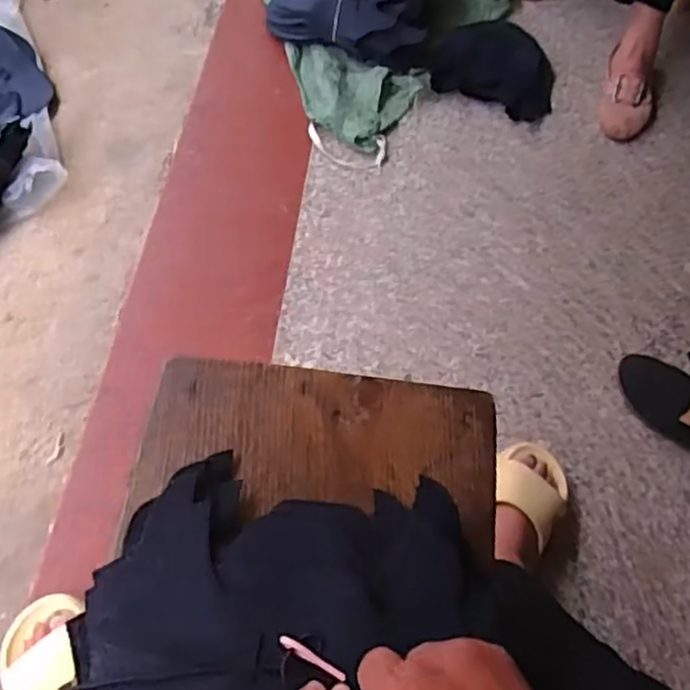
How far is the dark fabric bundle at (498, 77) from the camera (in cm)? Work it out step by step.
Edges: (428, 70), (553, 70)
Real size ≈ 23.0 cm
Size in pixels = 553 - 428 = 125 px
Focal length ≈ 700 px
Distance from the camera = focal length · real size / size in pixels = 700 · 23.0 / 125 = 128.8 cm
